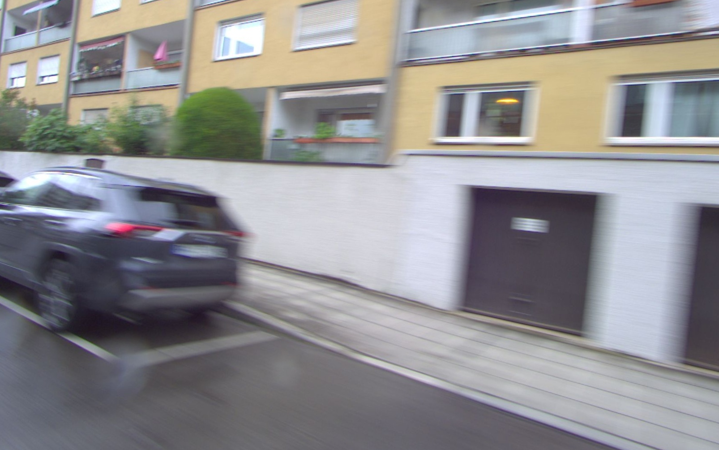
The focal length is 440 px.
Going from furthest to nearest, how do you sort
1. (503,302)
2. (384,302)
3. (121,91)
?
1. (121,91)
2. (384,302)
3. (503,302)

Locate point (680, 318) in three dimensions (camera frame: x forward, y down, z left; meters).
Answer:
(5.81, 1.22, -4.34)

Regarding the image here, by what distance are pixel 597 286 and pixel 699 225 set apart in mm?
1502

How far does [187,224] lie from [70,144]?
13.1 meters

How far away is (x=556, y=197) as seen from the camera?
22.1 ft

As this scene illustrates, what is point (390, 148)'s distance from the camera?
1184 cm

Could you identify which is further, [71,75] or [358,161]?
[71,75]

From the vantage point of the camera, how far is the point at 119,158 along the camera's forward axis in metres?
13.4

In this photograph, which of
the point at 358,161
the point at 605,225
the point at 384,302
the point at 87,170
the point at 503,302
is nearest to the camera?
the point at 605,225

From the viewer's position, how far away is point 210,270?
4891 millimetres

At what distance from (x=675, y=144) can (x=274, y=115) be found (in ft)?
36.5

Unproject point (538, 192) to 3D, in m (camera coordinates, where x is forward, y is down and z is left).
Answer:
(6.68, -0.48, -2.75)

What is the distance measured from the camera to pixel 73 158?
14679mm

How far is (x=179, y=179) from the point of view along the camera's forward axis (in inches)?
455

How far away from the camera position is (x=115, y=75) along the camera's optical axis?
1963 centimetres

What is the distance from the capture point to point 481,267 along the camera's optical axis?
7.34 metres

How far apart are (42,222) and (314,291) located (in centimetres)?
417

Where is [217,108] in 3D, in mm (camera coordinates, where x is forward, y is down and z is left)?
(12217, -3070, 3870)

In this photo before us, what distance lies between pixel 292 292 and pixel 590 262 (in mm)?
4772

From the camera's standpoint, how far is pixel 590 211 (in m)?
6.49

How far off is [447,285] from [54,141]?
1456cm

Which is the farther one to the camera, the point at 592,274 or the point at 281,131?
the point at 281,131

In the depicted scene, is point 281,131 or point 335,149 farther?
point 281,131
